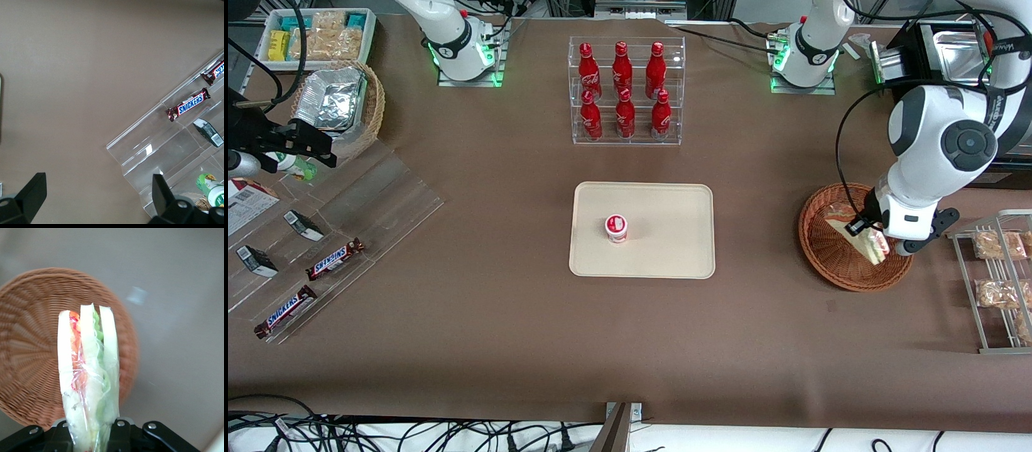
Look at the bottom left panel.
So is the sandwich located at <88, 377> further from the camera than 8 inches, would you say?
No
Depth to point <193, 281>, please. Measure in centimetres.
About 35.1 centimetres.
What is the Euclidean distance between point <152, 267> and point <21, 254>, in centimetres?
Approximately 26.0 centimetres.
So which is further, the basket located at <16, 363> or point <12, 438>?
The basket located at <16, 363> is deeper.
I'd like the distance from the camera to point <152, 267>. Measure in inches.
It's roughly 13.8 inches from the lens.
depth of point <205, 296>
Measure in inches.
About 13.9 inches.
